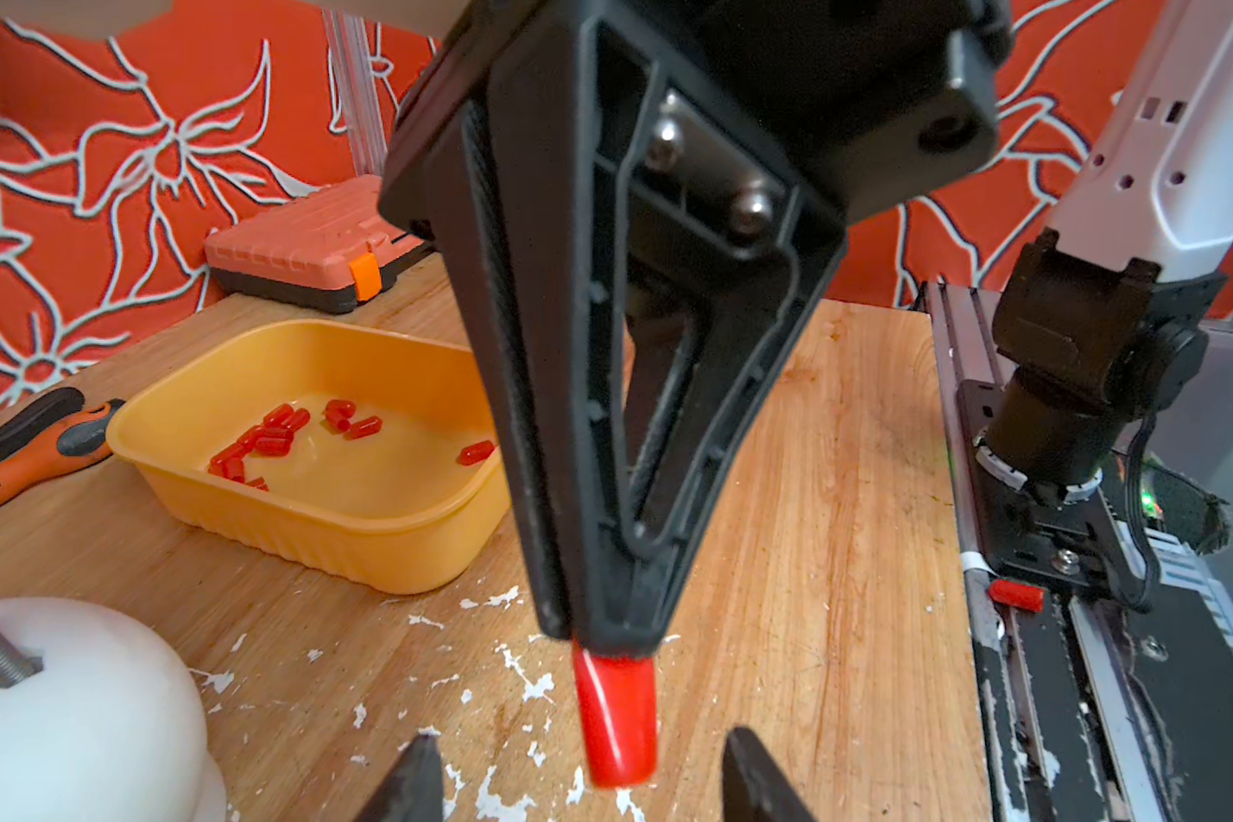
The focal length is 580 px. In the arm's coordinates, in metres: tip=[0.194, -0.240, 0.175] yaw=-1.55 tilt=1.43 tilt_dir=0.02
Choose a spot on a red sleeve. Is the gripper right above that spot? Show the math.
Red sleeve: pixel (618, 716)
Where the gripper would land: (575, 758)
Error right in the image: about 0.007 m
Error up in the image: about -0.002 m
Image right, in the arm's axes = (cos(yaw), sin(yaw)) = (cos(-1.55), sin(-1.55)) = (0.021, -1.000)
Image up, in the arm's axes = (-sin(yaw), cos(yaw)) = (1.000, 0.021)
Move = error right * image right + error up * image up = 0.007 * (0.021, -1.000) + (-0.002) * (1.000, 0.021) = (-0.002, -0.007) m
New position = tip + move = (0.194, -0.240) + (-0.002, -0.007) = (0.192, -0.247) m
Length of the move = sqrt((-0.002)^2 + (-0.007)^2) = 0.007 m
Lined up (within 0.02 m)? 0.007 < 0.02, so yes
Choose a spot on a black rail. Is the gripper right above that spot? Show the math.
Black rail: pixel (1171, 780)
Where the gripper would land: (575, 758)
Error right in the image: about 0.247 m
Error up in the image: about 0.072 m, ignoring height (the point only appears below the landing spot because of the viewpoint)
Image right, in the arm's axes = (cos(yaw), sin(yaw)) = (cos(-1.55), sin(-1.55)) = (0.021, -1.000)
Image up, in the arm's axes = (-sin(yaw), cos(yaw)) = (1.000, 0.021)
Move = error right * image right + error up * image up = 0.247 * (0.021, -1.000) + 0.072 * (1.000, 0.021) = (0.077, -0.245) m
New position = tip + move = (0.194, -0.240) + (0.077, -0.245) = (0.271, -0.485) m
Length of the move = sqrt(0.077^2 + (-0.245)^2) = 0.257 m
Lined up (within 0.02 m)? 0.257 >= 0.02, so no
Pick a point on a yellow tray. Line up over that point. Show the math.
Yellow tray: pixel (312, 539)
Where the gripper would land: (575, 758)
Error right in the image: about -0.145 m
Error up in the image: about 0.175 m
Image right, in the arm's axes = (cos(yaw), sin(yaw)) = (cos(-1.55), sin(-1.55)) = (0.021, -1.000)
Image up, in the arm's axes = (-sin(yaw), cos(yaw)) = (1.000, 0.021)
Move = error right * image right + error up * image up = -0.145 * (0.021, -1.000) + 0.175 * (1.000, 0.021) = (0.172, 0.149) m
New position = tip + move = (0.194, -0.240) + (0.172, 0.149) = (0.366, -0.091) m
Length of the move = sqrt(0.172^2 + 0.149^2) = 0.228 m
Already lined up (within 0.02 m)? 0.228 >= 0.02, so no
